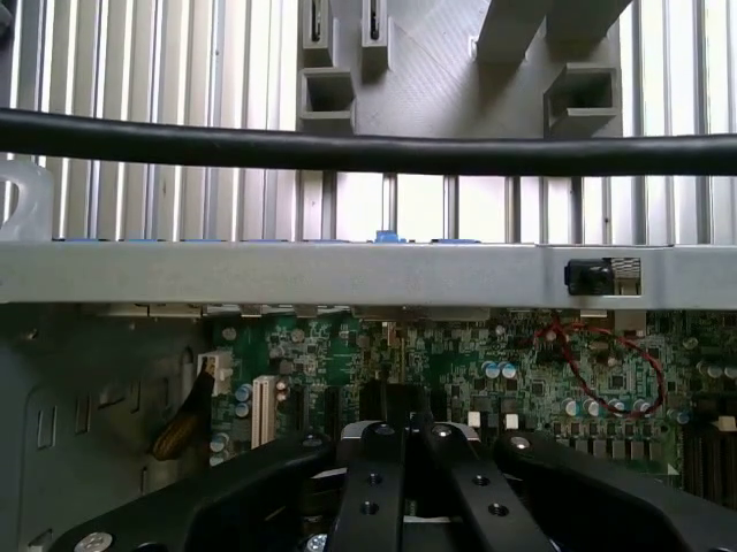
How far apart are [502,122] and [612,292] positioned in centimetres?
20.0

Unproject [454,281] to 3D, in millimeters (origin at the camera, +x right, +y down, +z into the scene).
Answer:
(23, 0, 118)

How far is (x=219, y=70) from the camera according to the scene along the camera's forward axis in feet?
0.992

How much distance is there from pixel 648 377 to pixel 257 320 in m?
0.232

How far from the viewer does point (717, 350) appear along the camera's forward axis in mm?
259

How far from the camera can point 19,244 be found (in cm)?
12.4

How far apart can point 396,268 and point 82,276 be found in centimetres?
8.6

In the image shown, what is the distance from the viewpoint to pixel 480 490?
0.085 metres

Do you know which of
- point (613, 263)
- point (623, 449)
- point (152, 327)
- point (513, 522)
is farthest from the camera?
point (623, 449)

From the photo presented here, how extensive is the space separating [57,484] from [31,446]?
2.2cm

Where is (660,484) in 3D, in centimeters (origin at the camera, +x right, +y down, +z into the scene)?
(5.7, 4.0, 8.8)

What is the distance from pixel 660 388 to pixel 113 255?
0.911ft

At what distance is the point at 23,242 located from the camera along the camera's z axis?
125 mm

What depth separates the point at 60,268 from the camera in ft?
0.403

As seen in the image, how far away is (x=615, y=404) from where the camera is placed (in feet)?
0.831

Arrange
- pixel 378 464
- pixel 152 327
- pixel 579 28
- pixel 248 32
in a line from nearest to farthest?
1. pixel 378 464
2. pixel 152 327
3. pixel 579 28
4. pixel 248 32

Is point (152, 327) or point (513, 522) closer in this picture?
point (513, 522)

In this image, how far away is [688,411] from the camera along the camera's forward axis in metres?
0.256

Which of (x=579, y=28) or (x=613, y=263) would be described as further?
(x=579, y=28)

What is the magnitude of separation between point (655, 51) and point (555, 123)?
0.099 meters

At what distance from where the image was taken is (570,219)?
0.945 ft

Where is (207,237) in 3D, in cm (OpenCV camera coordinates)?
(-10.4, -2.9, 29.5)

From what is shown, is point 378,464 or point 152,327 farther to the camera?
point 152,327
